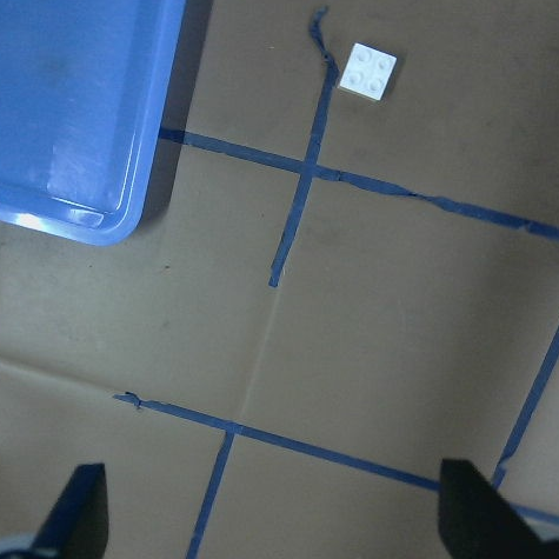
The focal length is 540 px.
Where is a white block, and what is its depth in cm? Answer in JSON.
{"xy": [370, 67], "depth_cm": 39.9}
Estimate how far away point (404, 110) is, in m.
0.421
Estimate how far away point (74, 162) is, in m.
0.456
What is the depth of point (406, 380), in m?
0.473
